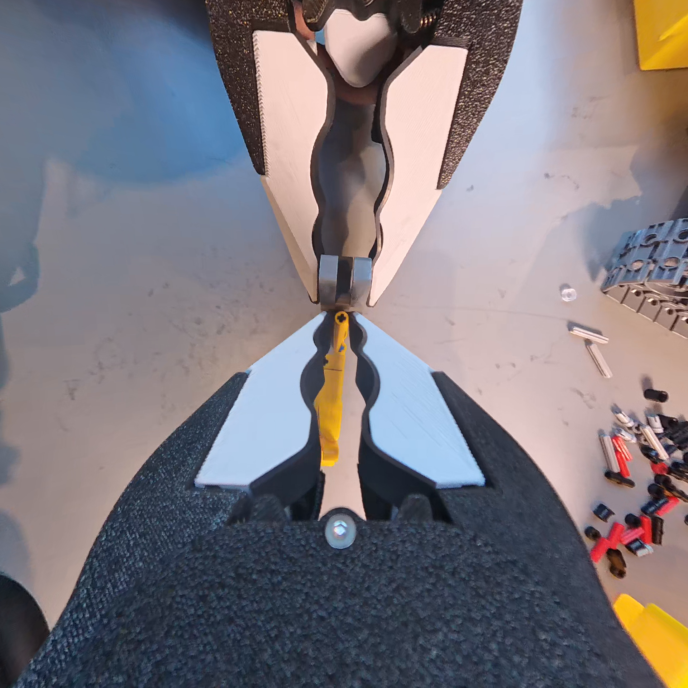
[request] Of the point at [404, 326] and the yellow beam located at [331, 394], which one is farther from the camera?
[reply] The point at [404, 326]
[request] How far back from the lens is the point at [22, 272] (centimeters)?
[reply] ~17.3 cm
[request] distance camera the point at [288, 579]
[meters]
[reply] ~0.045 m
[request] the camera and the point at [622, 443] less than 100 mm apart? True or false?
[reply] False
